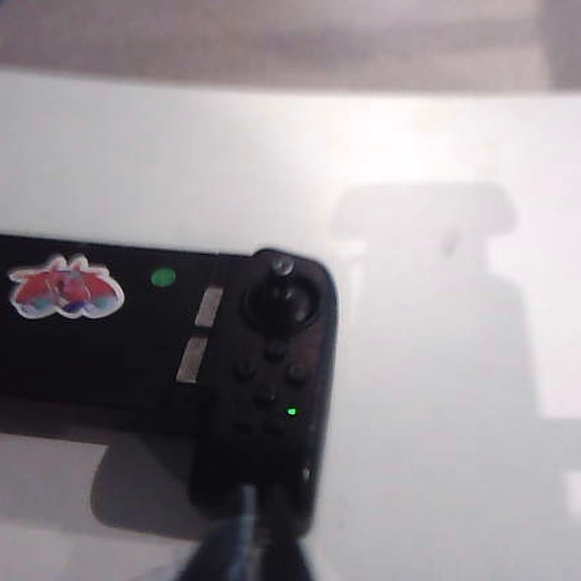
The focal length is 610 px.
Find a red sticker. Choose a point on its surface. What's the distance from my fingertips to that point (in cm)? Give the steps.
Where the fingertips would meet: pixel (256, 495), depth ≈ 9.6 cm
Red sticker: pixel (64, 290), depth ≈ 24.7 cm
Forward = object depth - fingertip depth = 24.7 - 9.6 = 15.1 cm
Right of the fingertips ≈ -9.2 cm
Down from the fingertips ≈ -2.4 cm
Distance = sqrt(forward^2 + right^2 + down^2) = sqrt(15.1^2 + (-9.2)^2 + (-2.4)^2) = 17.8 cm
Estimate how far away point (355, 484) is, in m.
0.226
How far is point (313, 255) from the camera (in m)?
0.290
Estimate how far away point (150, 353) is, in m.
0.227
